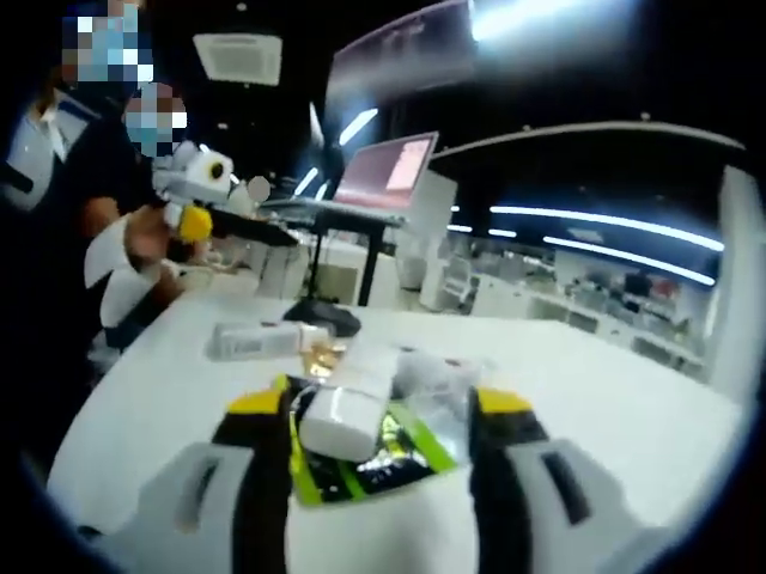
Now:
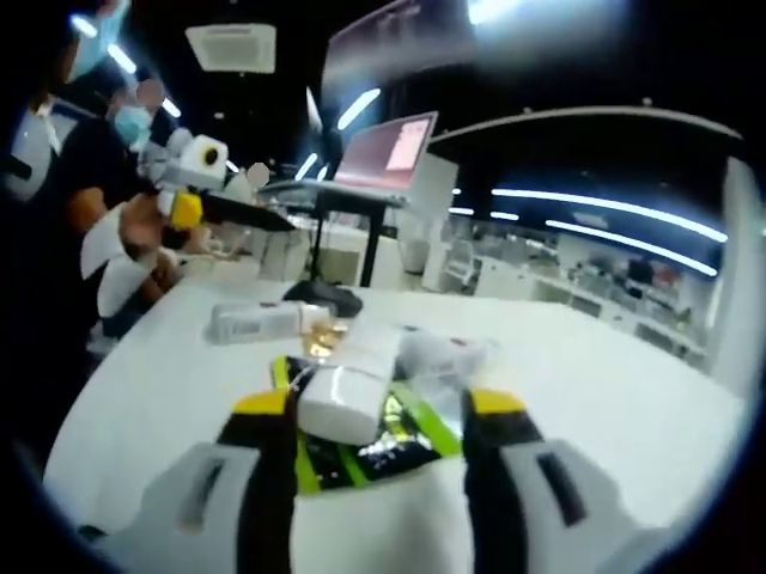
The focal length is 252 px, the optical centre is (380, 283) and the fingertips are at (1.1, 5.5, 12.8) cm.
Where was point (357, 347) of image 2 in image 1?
[355, 367]
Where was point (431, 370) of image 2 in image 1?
[426, 389]
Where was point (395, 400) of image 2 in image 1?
[392, 419]
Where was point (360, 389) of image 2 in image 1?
[358, 409]
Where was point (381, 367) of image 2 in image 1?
[378, 388]
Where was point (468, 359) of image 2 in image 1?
[462, 379]
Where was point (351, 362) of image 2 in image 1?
[350, 383]
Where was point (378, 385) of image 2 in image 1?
[376, 405]
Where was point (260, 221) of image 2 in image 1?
[261, 236]
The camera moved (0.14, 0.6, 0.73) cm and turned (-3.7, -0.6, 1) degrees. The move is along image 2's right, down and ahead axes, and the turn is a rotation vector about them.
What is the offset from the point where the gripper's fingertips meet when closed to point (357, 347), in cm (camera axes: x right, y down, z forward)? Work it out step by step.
Match in image 1: (355, 367)
Lens distortion: small
Corrected for the turn = (355, 367) rotated by (3.7, 0.6, -1) degrees = (359, 350)
Shift in y = 350 - 347 = 3 px, too small to triangulate
Depth by eye ≈ 17.6 cm
Right of the camera ≈ -1.7 cm
Down from the camera ≈ 4.6 cm
From the fingertips = (right, down, depth) - fingertips = (-1.7, 4.6, 17.6) - (1.1, 5.5, 12.8) = (-2.8, -0.9, 4.8) cm
If I closed now, would that point be between the fingertips? no
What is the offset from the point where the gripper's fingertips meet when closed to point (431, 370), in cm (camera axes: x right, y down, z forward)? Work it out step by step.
Match in image 1: (426, 389)
Lens distortion: small
Corrected for the turn = (426, 389) rotated by (3.7, 0.6, -1) degrees = (429, 370)
Shift in x = 429 - 431 = -2 px, too small to triangulate
Depth by eye ≈ 19.2 cm
Right of the camera ≈ 4.1 cm
Down from the camera ≈ 7.0 cm
From the fingertips = (right, down, depth) - fingertips = (4.1, 7.0, 19.2) - (1.1, 5.5, 12.8) = (3.0, 1.5, 6.4) cm
If I closed now, would that point be between the fingertips? no
